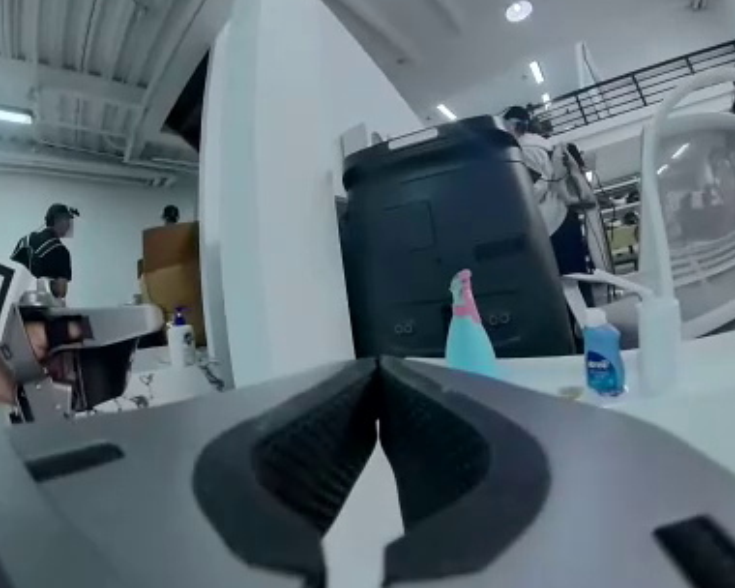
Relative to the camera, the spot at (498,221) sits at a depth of 63 cm.
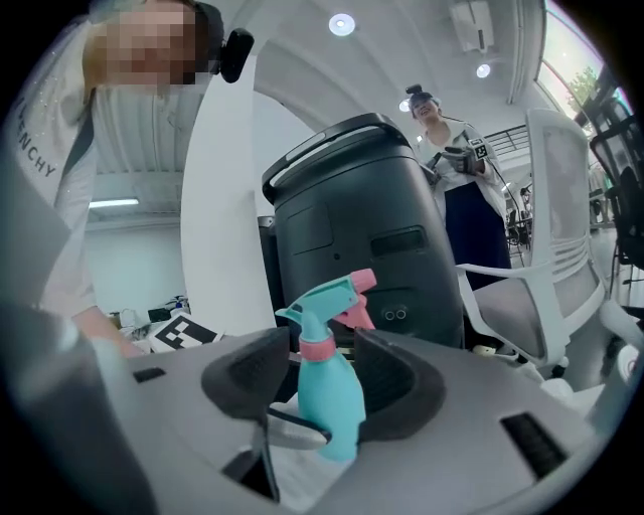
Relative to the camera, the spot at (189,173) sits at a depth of 34 cm.
